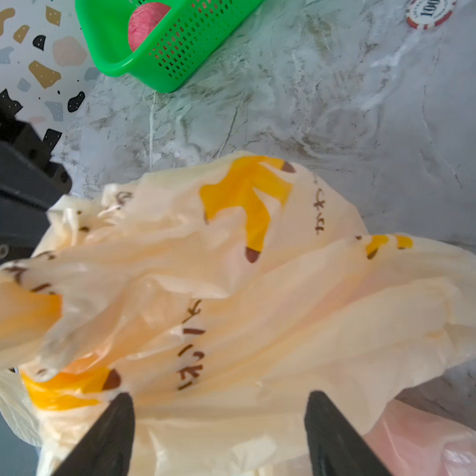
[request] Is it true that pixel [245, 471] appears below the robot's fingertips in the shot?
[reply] yes
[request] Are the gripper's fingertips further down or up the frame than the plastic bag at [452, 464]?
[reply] up
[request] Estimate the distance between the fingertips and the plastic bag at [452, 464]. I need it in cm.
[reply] approximately 14.9cm
